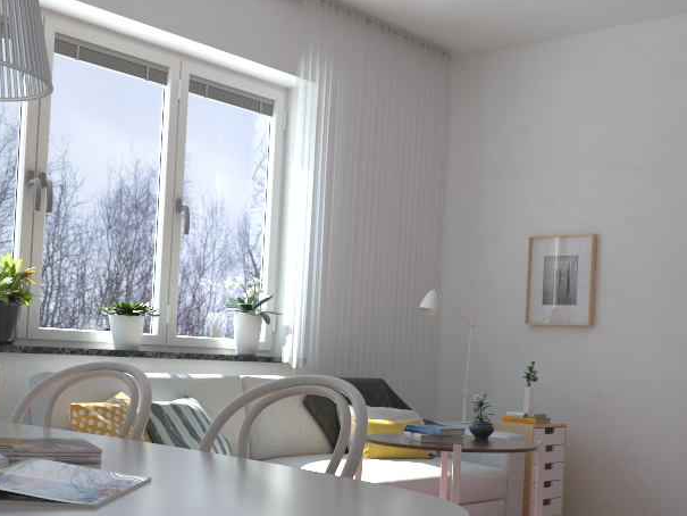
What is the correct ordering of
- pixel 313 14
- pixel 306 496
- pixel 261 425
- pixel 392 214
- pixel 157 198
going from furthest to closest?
pixel 392 214, pixel 313 14, pixel 157 198, pixel 261 425, pixel 306 496

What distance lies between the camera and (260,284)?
5.65 metres

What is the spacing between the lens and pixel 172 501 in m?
1.21

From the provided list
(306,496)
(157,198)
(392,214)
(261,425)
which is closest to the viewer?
(306,496)

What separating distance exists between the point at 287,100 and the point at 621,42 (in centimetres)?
192

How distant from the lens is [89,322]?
4848 millimetres

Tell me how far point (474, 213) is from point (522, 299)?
67 cm

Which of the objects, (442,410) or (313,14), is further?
(442,410)

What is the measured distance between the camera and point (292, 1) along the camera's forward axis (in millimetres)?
5544

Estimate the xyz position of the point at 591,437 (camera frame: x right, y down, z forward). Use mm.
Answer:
(1405, 1012, 5586)

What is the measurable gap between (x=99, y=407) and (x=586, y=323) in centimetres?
293

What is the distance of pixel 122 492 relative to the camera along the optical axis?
125cm

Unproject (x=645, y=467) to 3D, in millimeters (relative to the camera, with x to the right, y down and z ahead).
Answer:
(1648, 1140, 5339)

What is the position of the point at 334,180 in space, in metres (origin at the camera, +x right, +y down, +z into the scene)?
(-0.05, -0.42, 5.61)

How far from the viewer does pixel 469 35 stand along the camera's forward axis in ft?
20.1

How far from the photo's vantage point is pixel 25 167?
15.1 feet

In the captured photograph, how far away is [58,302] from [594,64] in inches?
128

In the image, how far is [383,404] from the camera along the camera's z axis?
5415mm

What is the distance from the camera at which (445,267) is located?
643cm

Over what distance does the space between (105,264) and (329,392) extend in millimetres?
3303

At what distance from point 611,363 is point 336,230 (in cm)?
171

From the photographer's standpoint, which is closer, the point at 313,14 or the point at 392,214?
the point at 313,14
